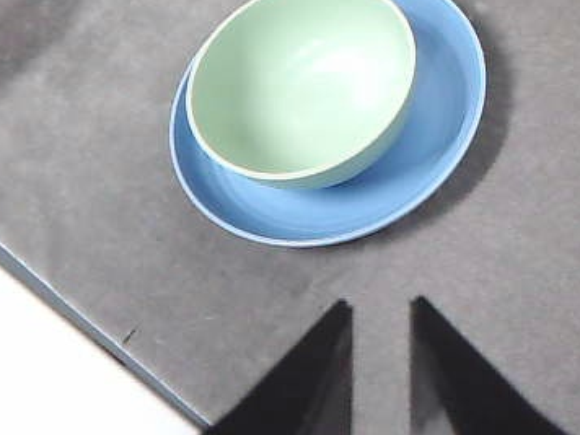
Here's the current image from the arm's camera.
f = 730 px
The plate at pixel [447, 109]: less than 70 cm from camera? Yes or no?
yes
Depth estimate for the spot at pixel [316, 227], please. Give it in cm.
The spot at pixel [316, 227] sits about 42.5 cm away.
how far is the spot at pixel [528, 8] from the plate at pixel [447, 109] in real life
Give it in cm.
I get 9.1 cm.
